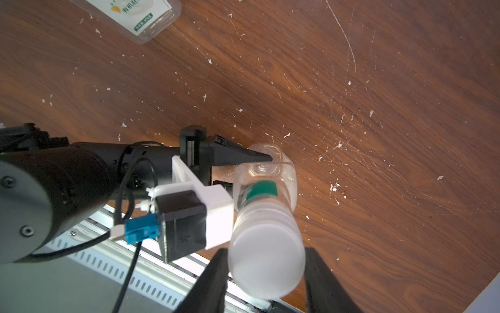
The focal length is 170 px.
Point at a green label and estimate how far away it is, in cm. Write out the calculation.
Position in the image: (148, 17)
Opposite edges: (134, 29), (151, 14)
Apparent span = √((151 - 134)² + (29 - 14)²) = 23 px
Actual span ≈ 3.0 cm
Depth = focal length · actual span / apparent span = 170 · 3.0 / 23 = 22.2 cm
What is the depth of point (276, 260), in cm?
8.5
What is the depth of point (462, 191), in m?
0.31
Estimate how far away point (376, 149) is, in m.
0.30
